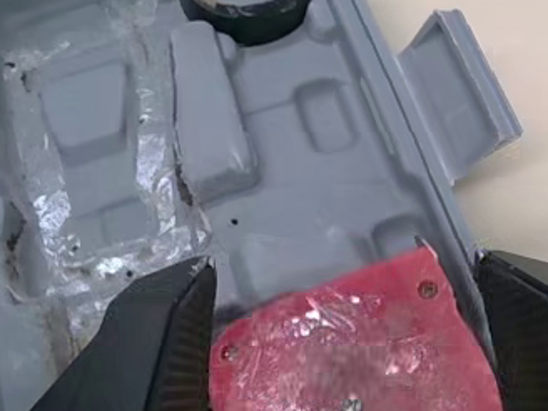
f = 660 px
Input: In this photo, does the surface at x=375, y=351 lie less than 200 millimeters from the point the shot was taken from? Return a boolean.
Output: true
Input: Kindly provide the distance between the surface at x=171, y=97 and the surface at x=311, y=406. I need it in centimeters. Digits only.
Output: 10.1
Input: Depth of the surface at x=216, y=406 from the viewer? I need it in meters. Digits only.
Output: 0.147
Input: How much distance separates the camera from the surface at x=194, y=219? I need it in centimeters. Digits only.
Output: 17.8
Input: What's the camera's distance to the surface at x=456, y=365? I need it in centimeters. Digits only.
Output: 14.4
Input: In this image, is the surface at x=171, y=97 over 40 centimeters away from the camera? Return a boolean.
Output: false
